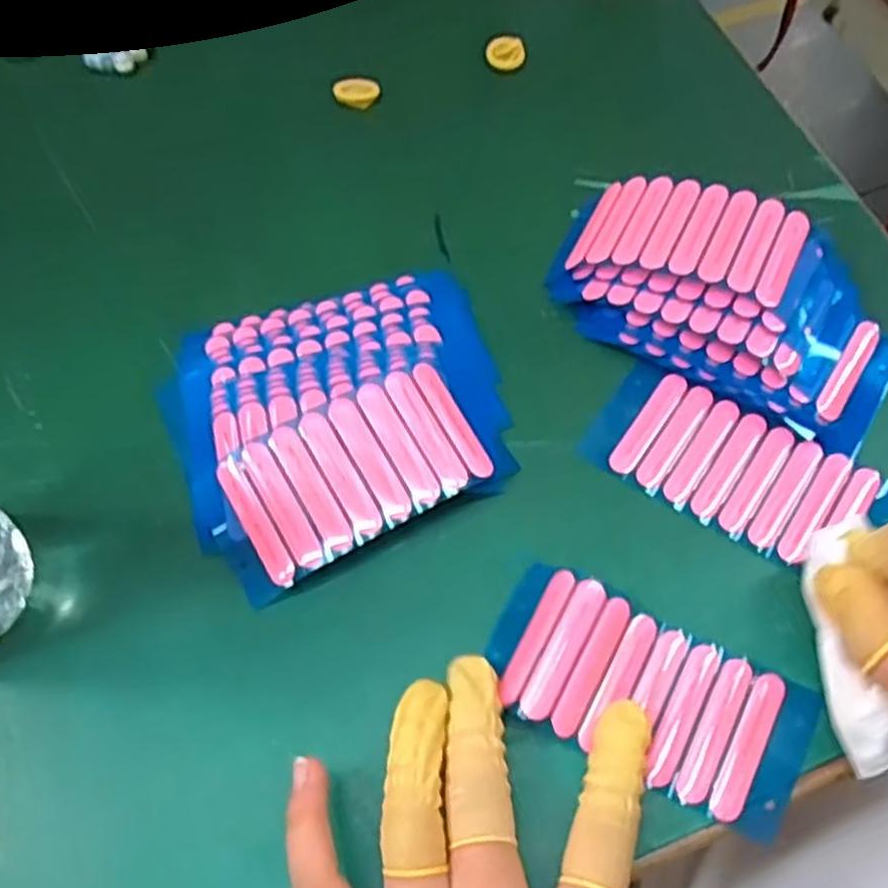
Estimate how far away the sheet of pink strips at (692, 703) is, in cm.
27.0
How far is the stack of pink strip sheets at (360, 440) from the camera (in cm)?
30.8
